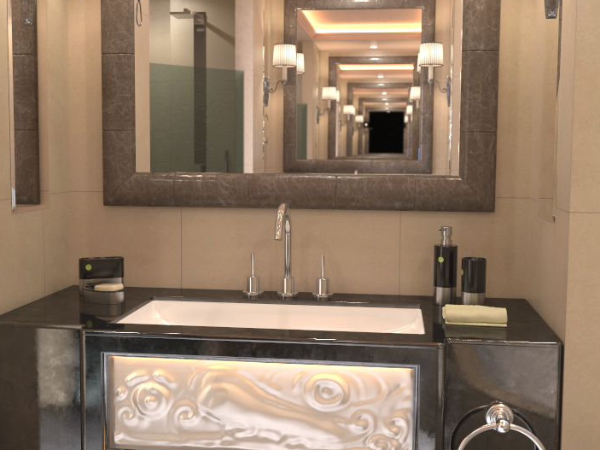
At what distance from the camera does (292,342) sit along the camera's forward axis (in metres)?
1.66

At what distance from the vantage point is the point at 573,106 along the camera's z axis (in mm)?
1589

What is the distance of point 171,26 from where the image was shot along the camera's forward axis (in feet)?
7.09

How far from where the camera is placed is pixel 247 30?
7.00ft

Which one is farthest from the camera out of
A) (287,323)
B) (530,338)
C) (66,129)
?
(66,129)

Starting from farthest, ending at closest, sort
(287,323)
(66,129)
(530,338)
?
(66,129) > (287,323) > (530,338)

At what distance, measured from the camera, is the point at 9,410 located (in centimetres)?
181

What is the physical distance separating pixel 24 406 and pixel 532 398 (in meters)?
1.17

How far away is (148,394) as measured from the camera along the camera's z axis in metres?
1.74

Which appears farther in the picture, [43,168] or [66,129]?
[66,129]

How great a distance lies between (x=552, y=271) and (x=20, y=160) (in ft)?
4.44

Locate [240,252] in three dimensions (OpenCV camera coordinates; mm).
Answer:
(-175, 80, 2219)

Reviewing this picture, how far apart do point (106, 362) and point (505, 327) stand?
93 centimetres

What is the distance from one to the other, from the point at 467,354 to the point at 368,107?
0.78m

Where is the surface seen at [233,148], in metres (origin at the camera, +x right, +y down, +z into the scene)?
(-0.19, -0.22, 2.17)

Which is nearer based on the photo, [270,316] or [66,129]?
[270,316]

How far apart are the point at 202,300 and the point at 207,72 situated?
2.12 ft

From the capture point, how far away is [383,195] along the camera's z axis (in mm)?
2109

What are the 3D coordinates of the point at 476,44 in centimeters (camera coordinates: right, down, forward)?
(48, -49, 204)

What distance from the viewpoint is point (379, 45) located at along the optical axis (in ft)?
6.86

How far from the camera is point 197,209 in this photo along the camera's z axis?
2221 mm

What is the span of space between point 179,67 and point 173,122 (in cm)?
16

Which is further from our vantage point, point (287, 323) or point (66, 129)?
point (66, 129)
